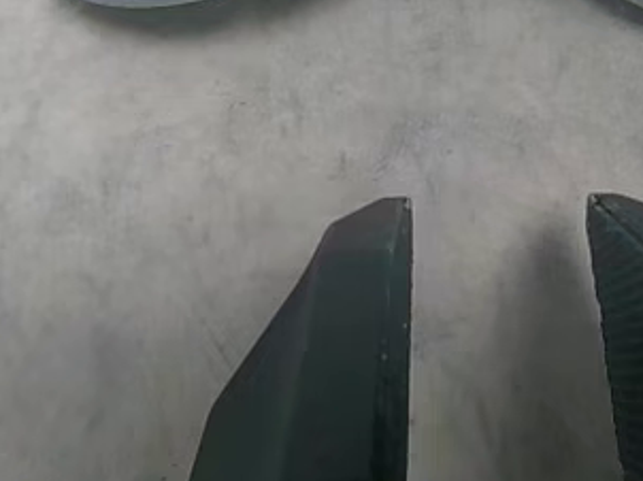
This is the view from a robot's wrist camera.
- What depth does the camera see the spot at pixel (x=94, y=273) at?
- Approx. 4.2 in
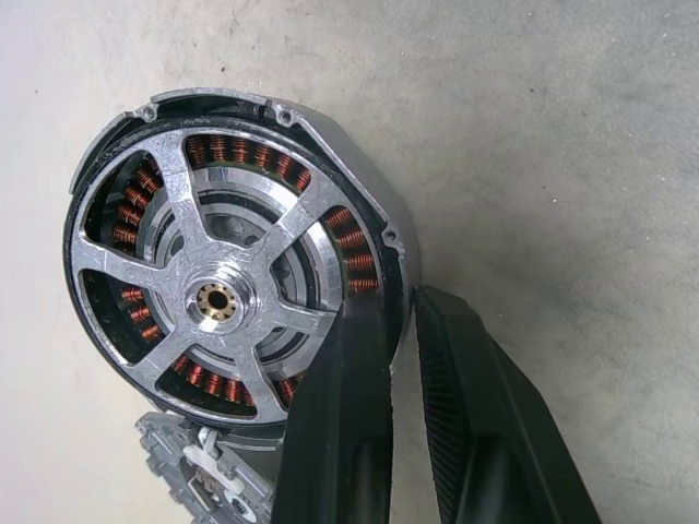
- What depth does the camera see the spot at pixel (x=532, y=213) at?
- Approx. 3.7 in
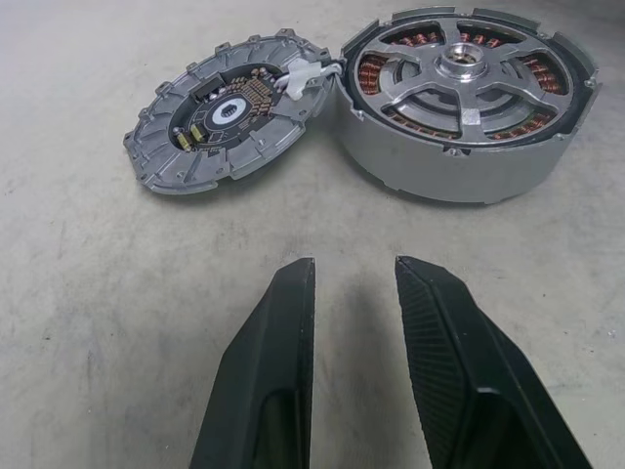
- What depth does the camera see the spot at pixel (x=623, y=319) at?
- Approx. 3.7 in
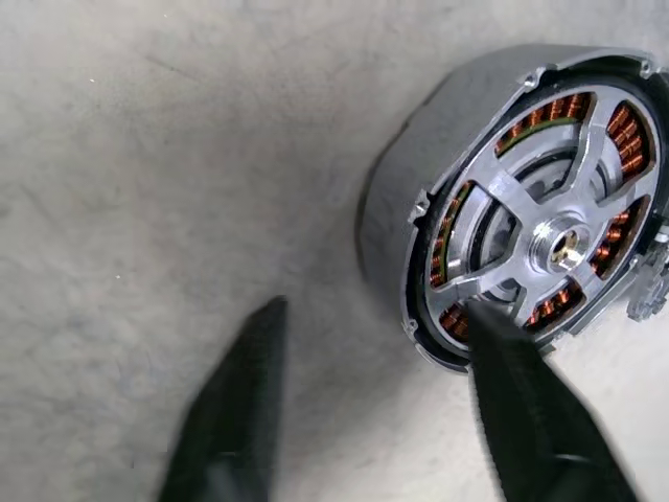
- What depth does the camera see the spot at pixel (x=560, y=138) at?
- Approx. 3.9 in
